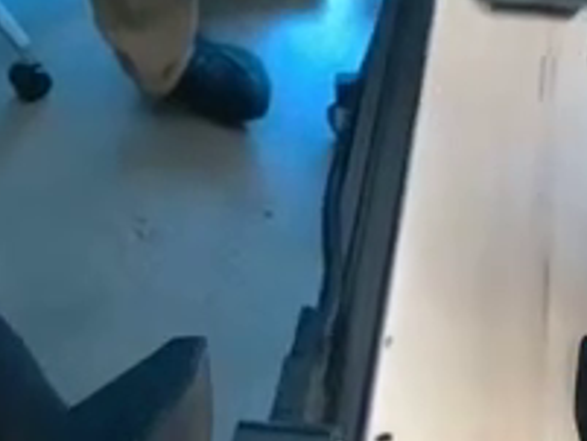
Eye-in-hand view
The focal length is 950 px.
For this image, determine the depth of the spot at pixel (16, 220). Use a full sentence. By my estimate, the spot at pixel (16, 220) is 4.7 ft from the camera.
Checking: how far is the spot at pixel (188, 419) from my camera right now? Use a full sentence. From the viewpoint of this photo, the spot at pixel (188, 419) is 0.3 ft away.
I'd like the distance from the camera to the spot at pixel (457, 97). Use a full sentence. From the viewpoint of this photo, the spot at pixel (457, 97) is 1.2 ft away.
Estimate the distance between the camera and the spot at pixel (404, 135). Use a full sentence. The spot at pixel (404, 135) sits 1.2 ft from the camera.
What's the camera depth reading for the spot at pixel (24, 48)? Use a full sentence. The depth of the spot at pixel (24, 48) is 5.3 ft.
Please give distance of the spot at pixel (24, 48) from the spot at pixel (457, 97). Use a full sentence. The vector from the spot at pixel (24, 48) to the spot at pixel (457, 97) has a length of 4.6 ft.
depth of the spot at pixel (42, 200)
Use a full sentence. The photo places the spot at pixel (42, 200) at a depth of 4.8 ft.
